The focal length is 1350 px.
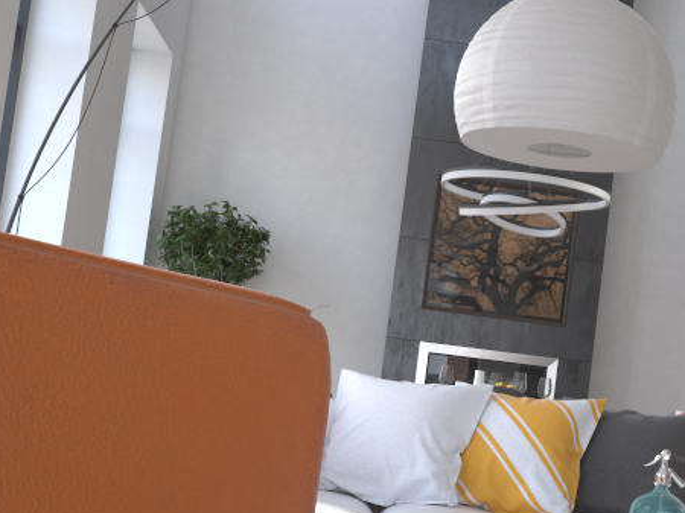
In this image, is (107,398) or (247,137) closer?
(107,398)

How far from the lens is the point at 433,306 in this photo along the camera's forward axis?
9.70 meters

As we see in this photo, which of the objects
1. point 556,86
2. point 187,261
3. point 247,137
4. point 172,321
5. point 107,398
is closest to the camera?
point 107,398

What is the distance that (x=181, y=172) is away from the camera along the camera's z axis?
10.2 metres

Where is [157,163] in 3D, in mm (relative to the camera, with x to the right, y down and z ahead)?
(-1291, -650, 9777)

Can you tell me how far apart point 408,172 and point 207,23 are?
192 centimetres

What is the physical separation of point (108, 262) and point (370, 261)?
9352 mm

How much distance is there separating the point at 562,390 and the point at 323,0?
11.3 ft

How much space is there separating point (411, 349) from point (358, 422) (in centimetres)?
537

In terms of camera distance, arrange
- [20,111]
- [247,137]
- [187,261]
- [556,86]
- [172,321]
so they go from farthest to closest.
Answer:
[247,137] > [187,261] > [20,111] > [556,86] > [172,321]

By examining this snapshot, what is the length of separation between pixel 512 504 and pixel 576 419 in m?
0.37

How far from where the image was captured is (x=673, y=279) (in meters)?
10.00

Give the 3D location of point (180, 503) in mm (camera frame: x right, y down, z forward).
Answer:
(-89, 136, 754)

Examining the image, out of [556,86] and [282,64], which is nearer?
[556,86]

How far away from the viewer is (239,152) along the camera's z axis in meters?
10.2

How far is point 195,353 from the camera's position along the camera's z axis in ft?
2.54

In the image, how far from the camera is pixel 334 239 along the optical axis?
10124 mm

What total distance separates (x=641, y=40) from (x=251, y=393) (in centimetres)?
279

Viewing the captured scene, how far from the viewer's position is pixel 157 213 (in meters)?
10.0

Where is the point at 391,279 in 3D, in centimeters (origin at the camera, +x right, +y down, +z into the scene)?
(37, 17, 1008)

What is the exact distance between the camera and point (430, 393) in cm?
437

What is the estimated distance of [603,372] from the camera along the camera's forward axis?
32.6 feet

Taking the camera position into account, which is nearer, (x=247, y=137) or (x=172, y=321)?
(x=172, y=321)
